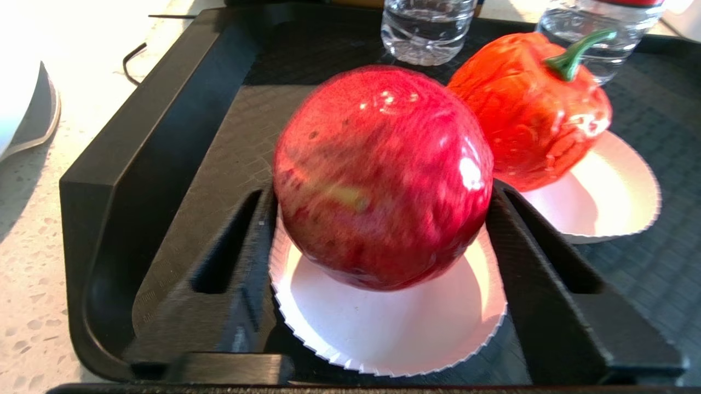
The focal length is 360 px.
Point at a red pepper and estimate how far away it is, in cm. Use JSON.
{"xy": [526, 109], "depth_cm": 15.1}
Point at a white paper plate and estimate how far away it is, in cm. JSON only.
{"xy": [383, 328], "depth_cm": 13.7}
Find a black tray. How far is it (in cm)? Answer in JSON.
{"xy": [164, 136], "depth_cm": 17.5}
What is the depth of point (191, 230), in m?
0.165
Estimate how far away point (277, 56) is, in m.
0.270
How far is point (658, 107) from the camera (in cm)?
25.6
